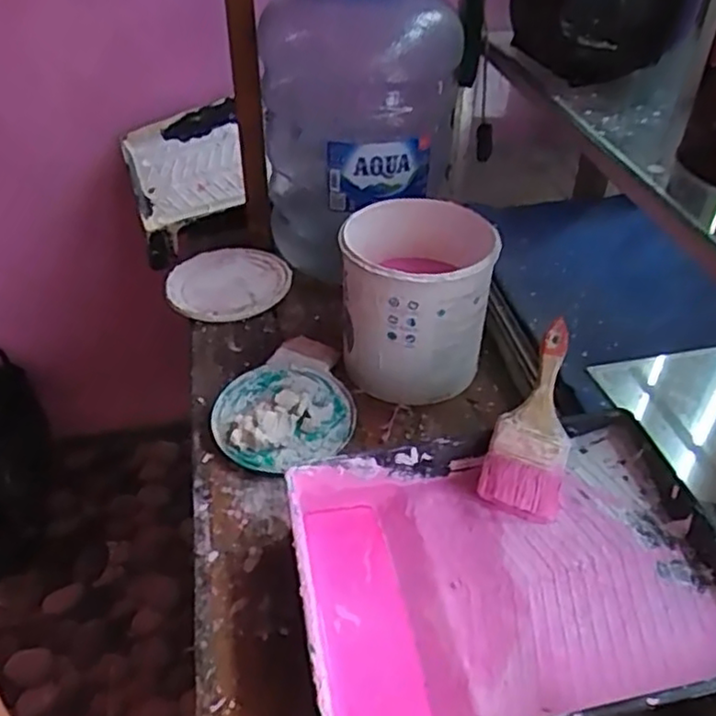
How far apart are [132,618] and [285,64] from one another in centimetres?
108.5

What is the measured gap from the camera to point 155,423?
163.9 cm

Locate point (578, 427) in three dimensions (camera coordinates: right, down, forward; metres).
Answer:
(0.222, 0.070, 0.683)

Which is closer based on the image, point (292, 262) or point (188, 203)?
point (292, 262)

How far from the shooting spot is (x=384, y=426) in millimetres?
787

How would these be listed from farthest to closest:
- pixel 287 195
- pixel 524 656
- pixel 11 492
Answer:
pixel 11 492
pixel 287 195
pixel 524 656

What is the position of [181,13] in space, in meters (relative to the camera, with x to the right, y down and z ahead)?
(-0.287, -0.562, 1.128)

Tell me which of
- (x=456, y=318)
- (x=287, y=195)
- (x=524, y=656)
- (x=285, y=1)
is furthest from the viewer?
(x=287, y=195)

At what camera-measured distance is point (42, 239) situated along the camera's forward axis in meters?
1.488

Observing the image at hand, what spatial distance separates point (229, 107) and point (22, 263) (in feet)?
1.989

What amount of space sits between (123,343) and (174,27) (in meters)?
0.680

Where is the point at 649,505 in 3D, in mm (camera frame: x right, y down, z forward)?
(270, 136, 627)

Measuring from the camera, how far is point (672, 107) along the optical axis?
0.685 meters

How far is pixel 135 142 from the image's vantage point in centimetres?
127.2

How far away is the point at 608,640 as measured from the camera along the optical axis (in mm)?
540

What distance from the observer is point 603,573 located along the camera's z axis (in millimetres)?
580

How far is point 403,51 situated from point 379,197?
173 millimetres

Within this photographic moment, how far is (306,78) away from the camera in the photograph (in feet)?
2.859

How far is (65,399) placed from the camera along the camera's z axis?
1611mm

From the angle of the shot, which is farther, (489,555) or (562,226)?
(562,226)

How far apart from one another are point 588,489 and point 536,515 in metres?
0.063

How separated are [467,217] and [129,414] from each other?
1.095 m

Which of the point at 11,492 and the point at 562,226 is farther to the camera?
the point at 11,492
